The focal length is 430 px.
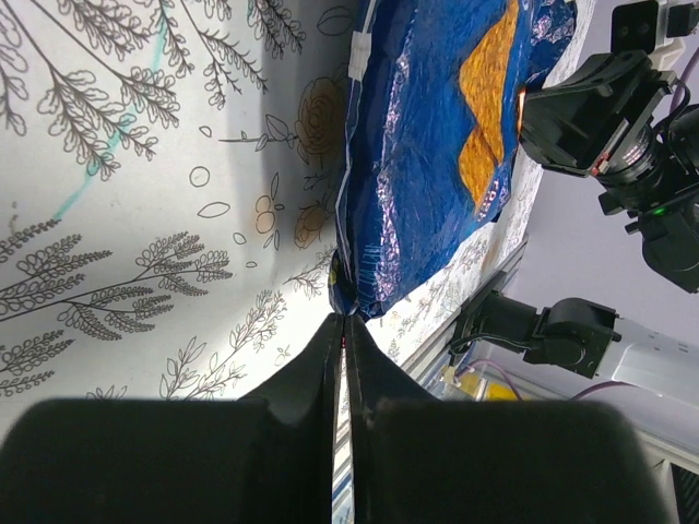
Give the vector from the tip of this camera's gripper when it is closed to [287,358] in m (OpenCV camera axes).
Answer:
(-0.024, 0.020, 0.032)

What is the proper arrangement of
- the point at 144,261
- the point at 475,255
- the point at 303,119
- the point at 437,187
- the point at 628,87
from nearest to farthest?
1. the point at 144,261
2. the point at 303,119
3. the point at 437,187
4. the point at 628,87
5. the point at 475,255

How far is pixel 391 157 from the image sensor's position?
13.1 centimetres

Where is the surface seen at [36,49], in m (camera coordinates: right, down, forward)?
(-0.055, -0.038, 0.073)

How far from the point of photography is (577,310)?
1.604 feet

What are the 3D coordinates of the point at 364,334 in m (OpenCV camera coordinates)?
(0.003, 0.019, 0.119)

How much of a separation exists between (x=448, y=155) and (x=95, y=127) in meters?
0.122

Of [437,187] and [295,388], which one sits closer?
[295,388]

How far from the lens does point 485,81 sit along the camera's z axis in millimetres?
184

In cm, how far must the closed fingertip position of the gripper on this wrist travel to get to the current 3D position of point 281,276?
2.9

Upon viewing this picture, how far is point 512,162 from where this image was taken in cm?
27.0

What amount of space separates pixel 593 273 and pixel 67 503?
0.873 metres

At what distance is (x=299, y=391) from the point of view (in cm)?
8.1

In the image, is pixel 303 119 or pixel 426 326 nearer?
pixel 303 119

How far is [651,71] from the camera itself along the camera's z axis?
33.1 cm

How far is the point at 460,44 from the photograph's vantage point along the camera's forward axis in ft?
0.504

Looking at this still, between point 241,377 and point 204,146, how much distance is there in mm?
86

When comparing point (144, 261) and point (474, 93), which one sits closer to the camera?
point (144, 261)

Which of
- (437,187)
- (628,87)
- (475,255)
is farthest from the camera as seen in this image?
(475,255)

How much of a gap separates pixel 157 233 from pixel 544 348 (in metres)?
0.475

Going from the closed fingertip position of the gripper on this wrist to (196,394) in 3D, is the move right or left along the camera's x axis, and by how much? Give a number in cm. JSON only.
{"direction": "left", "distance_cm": 4.7}

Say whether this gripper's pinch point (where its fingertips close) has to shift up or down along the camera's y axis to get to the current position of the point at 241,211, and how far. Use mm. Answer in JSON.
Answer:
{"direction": "up", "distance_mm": 36}

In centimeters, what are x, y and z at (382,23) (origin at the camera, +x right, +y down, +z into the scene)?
(0.8, -6.9, 11.9)

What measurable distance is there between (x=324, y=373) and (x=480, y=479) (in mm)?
63

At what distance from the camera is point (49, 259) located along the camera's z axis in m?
0.086

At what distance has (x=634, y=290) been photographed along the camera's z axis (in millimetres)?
751

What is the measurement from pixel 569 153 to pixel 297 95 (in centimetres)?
29.0
